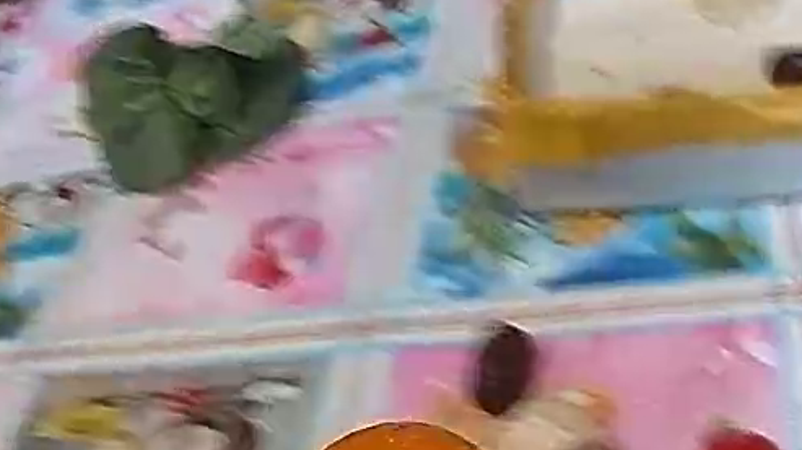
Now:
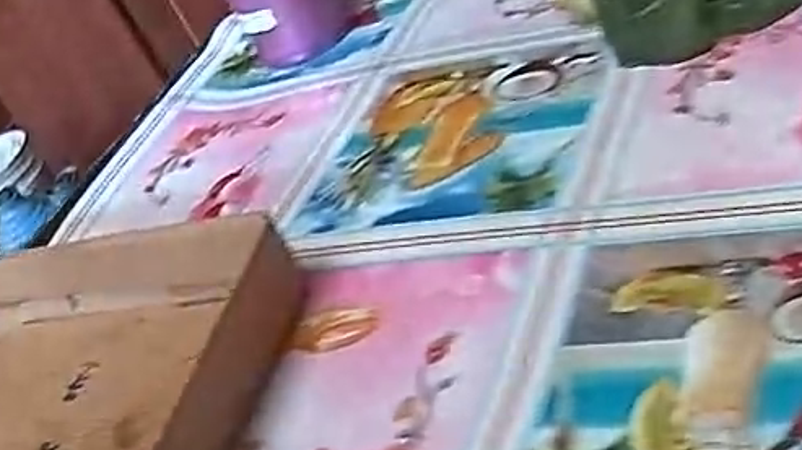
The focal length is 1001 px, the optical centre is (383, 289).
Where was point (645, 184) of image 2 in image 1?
[98, 316]
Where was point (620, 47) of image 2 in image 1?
[118, 177]
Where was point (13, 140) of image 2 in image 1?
out of view
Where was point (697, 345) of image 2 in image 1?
out of view
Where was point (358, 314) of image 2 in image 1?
out of view
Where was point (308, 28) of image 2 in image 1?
out of view
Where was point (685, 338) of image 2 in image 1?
out of view
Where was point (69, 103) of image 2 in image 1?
out of view
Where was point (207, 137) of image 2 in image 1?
out of view
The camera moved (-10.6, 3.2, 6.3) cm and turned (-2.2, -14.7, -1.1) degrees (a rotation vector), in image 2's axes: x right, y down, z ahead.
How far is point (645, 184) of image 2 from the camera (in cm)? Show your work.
Same point in image 1: (98, 316)
Lens distortion: too large to triangulate
Depth by eye: about 34.8 cm
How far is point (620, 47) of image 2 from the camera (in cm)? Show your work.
Same point in image 1: (118, 177)
Lens distortion: too large to triangulate
Depth by eye: about 41.1 cm
